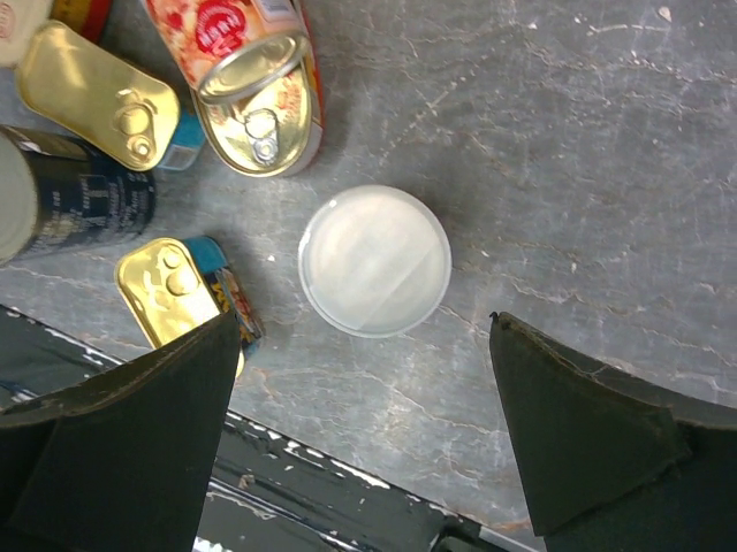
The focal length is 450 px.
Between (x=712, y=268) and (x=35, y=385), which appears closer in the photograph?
(x=712, y=268)

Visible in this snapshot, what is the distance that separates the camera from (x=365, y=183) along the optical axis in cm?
30.6

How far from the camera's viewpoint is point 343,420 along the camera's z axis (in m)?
0.34

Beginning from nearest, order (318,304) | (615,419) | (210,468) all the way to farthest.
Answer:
(615,419) → (210,468) → (318,304)

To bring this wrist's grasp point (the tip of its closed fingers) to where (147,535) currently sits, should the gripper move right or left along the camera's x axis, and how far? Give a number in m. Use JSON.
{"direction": "left", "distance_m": 0.042}

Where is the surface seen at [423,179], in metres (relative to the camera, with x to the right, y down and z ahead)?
(0.037, -0.065, 0.301)

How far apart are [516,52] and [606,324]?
18.9 centimetres

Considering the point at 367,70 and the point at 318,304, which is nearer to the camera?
the point at 318,304

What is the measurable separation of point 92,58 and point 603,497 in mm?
321

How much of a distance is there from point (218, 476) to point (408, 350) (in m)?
0.18

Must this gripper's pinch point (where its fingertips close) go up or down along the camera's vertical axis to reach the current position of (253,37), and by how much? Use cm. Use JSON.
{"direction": "up", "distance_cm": 12.5}

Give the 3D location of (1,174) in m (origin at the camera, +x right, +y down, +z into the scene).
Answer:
(-0.182, -0.051, 0.221)

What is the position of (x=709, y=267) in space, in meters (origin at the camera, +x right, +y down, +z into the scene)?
(0.224, -0.007, 0.291)

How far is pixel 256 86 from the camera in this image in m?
0.25

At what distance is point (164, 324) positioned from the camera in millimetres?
288

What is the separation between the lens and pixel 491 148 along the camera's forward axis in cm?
29.3

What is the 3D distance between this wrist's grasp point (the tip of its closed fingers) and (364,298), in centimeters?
4.5

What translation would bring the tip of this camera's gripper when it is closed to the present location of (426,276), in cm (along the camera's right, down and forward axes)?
(2.6, -1.7, 4.1)

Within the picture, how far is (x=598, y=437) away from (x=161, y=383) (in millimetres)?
86

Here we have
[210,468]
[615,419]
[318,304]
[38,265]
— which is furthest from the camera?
[38,265]

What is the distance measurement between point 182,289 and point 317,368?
0.366 feet

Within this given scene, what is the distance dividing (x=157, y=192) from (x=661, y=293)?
1.168 feet

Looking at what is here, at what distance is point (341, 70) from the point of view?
0.29 m

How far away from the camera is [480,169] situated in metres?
0.30

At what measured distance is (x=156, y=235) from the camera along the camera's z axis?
1.075 ft

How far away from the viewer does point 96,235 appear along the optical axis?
27.4 cm

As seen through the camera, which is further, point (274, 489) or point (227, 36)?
point (274, 489)
